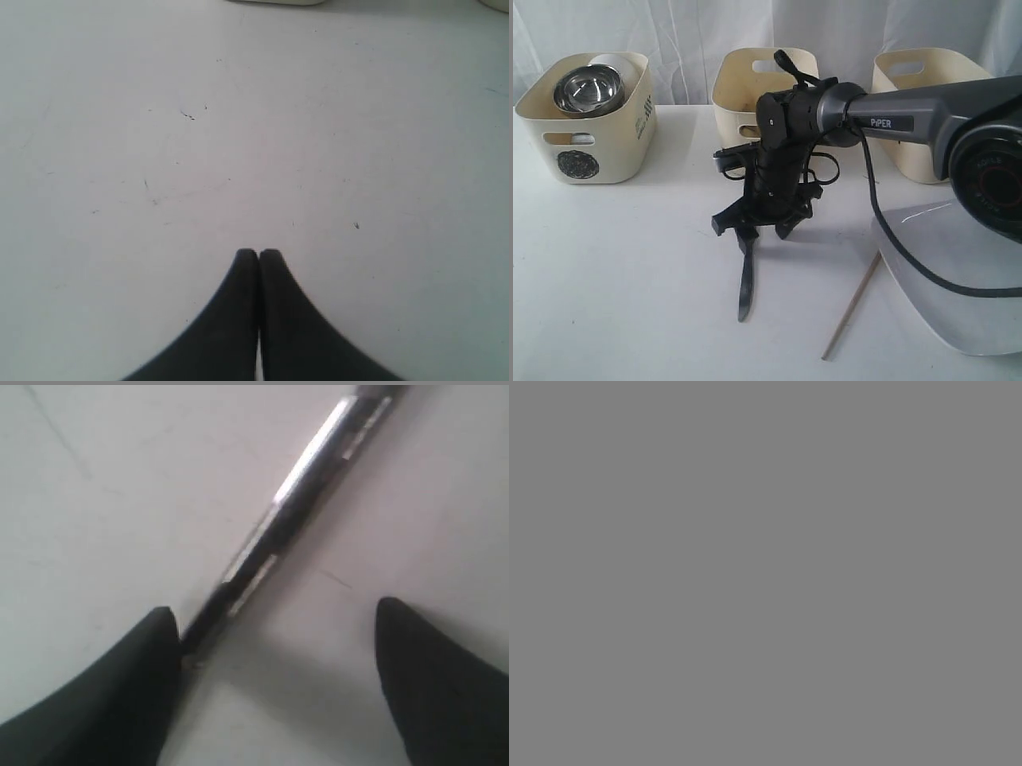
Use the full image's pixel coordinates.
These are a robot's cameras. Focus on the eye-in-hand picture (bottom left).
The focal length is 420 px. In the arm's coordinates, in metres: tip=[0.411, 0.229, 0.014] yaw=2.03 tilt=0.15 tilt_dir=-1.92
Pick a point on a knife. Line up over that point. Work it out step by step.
Knife: pixel (313, 469)
Where the gripper would land: (269, 650)
Gap right in the picture ≈ 0.010 m
Gap up in the picture ≈ 0.053 m
Picture right, in the arm's axes = (cos(yaw), sin(yaw)) = (cos(2.03), sin(2.03)) = (-0.443, 0.896)
Picture up, in the arm's axes = (-sin(yaw), cos(yaw)) = (-0.896, -0.443)
Move = gap right × picture right + gap up × picture up = 0.010 × (-0.443, 0.896) + 0.053 × (-0.896, -0.443) = (-0.052, -0.015) m
Goal = tip + move = (0.411, 0.229) + (-0.052, -0.015) = (0.359, 0.214) m
Length of the move = √((-0.052)² + (-0.015)²) = 0.054 m
Lined up to begin with (within 0.02 m)? 0.054 ≥ 0.02, so no
